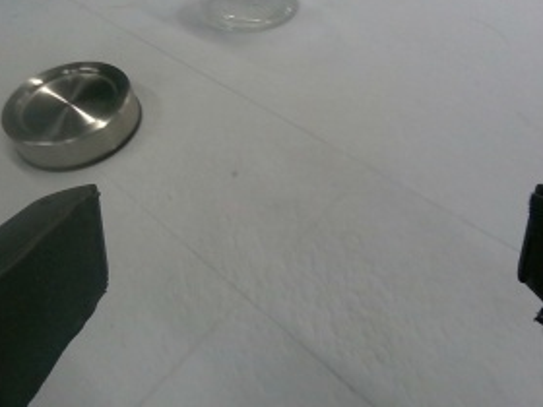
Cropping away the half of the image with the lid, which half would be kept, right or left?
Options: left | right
right

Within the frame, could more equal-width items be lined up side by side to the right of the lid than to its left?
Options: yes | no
yes

